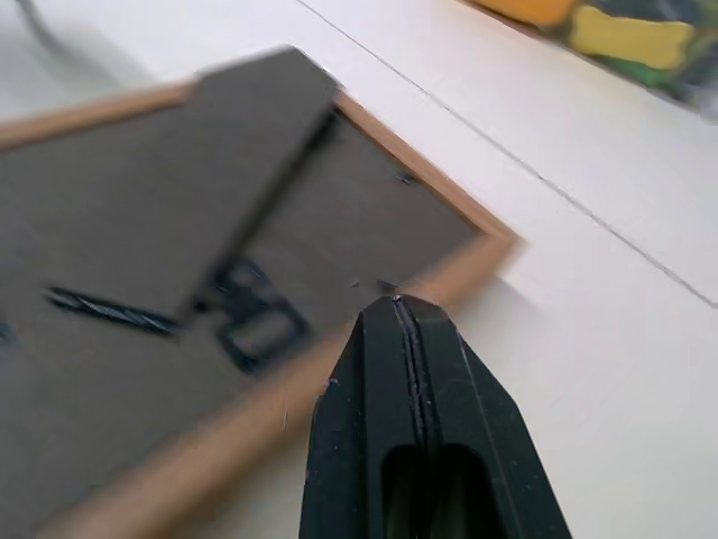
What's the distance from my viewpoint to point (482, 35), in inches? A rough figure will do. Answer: About 16 in
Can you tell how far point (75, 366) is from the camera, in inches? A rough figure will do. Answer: About 5 in
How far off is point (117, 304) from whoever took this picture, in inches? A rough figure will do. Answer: About 5 in
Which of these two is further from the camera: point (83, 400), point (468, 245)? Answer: Point (468, 245)
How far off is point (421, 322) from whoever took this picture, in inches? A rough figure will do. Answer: About 3 in
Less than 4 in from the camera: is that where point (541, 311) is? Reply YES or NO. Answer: NO
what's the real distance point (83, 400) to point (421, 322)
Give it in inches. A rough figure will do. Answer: About 4 in
